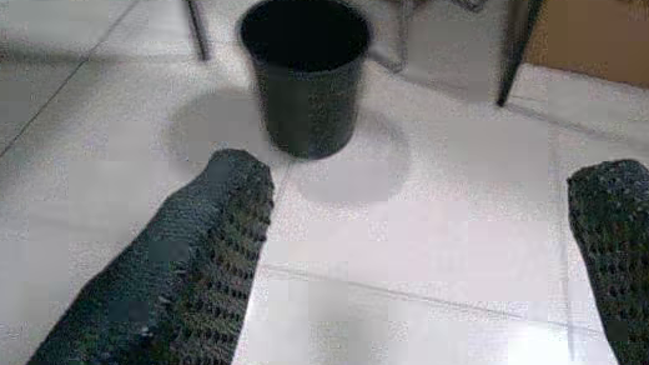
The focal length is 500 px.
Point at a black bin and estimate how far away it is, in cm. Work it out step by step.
Position in the image: (308, 109)
Opposite edges: (259, 88), (365, 56)
Size in the image = √((365 - 259)² + (88 - 56)²) = 111 px
Actual size ≈ 19.1 cm
Distance from the camera = focal length · actual size / size in the image = 500 · 19.1 / 111 = 86.0 cm
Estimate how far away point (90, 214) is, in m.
0.854
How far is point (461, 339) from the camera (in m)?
0.766
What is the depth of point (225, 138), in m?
0.973
